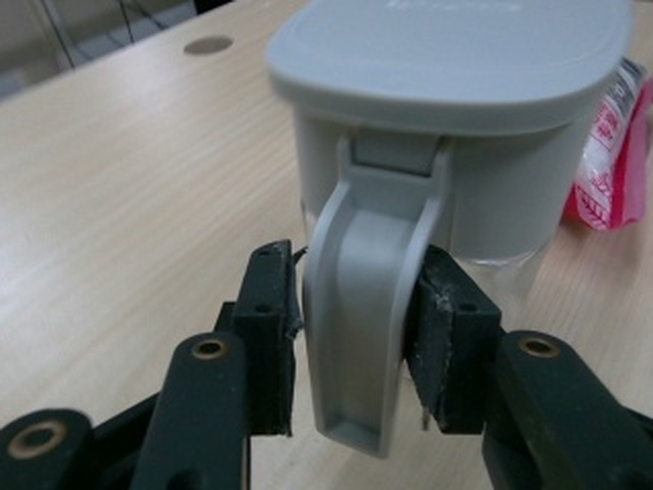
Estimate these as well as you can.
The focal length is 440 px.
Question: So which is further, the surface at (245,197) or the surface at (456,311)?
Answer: The surface at (245,197)

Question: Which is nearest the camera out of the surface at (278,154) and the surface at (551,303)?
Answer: The surface at (551,303)

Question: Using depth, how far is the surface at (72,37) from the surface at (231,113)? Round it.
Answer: About 1.50 m

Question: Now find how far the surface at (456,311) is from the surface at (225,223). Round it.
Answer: About 0.18 m

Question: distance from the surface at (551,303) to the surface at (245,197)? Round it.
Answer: About 0.16 m

